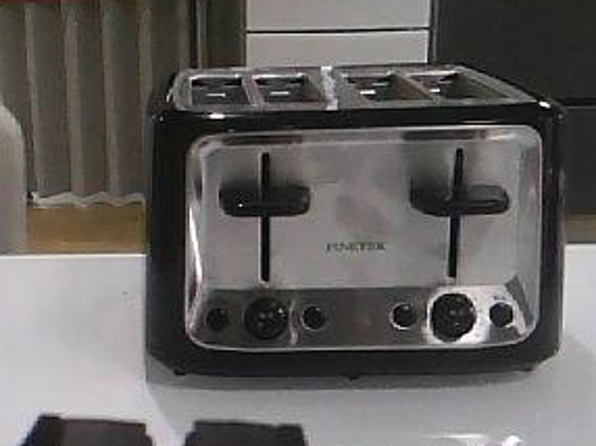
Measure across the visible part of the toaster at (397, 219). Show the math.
Physical size ≈ 25.0 cm
Opposite edges: (149, 219), (561, 219)
Size in the image = 561 - 149 = 412 px
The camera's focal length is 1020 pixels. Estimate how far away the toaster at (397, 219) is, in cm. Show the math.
Distance = focal length * physical size / size in the image = 1020 * 25.0 / 412 = 61.9 cm
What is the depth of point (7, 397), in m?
0.65
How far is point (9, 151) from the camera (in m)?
1.72
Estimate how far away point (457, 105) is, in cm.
60.7
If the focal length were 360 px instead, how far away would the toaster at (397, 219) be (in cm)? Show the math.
Distance = focal length * physical size / size in the image = 360 * 25.0 / 412 = 21.8 cm
